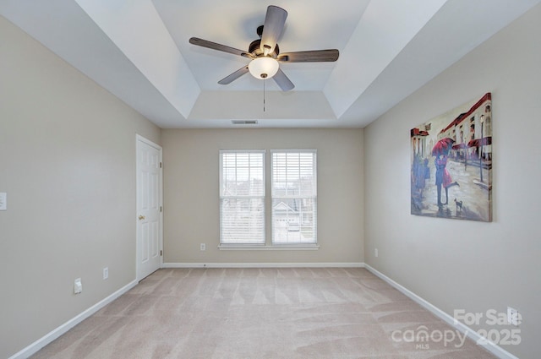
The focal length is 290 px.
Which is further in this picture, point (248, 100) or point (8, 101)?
point (248, 100)

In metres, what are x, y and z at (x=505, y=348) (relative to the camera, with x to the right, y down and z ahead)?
(1.76, 1.26, 2.14)

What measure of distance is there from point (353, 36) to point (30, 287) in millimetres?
3638

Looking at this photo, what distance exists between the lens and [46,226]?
239 cm

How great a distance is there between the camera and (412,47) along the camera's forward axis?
2.31 m

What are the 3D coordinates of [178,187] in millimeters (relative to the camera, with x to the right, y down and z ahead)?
(-1598, 147, 4980)

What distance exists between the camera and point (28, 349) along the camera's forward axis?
7.19ft

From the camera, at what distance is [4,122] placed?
6.66 ft

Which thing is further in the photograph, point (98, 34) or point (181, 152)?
point (181, 152)

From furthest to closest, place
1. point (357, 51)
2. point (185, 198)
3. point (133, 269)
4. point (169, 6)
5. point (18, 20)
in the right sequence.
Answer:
point (185, 198) → point (133, 269) → point (357, 51) → point (169, 6) → point (18, 20)

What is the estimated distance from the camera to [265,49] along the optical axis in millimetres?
2484

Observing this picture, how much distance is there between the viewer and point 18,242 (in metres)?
2.13

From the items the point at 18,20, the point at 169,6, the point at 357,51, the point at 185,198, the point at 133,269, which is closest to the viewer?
the point at 18,20

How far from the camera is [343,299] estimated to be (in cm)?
340

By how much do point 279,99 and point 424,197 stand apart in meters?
2.42

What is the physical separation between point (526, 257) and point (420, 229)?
4.17ft

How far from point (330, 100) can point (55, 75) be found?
328cm

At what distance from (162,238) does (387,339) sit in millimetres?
3777

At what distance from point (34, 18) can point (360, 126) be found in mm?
4322

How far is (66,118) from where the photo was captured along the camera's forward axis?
8.68 feet

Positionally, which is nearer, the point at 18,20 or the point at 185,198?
the point at 18,20

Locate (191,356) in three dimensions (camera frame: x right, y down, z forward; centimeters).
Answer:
(-62, 139, 225)

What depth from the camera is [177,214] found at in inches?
195
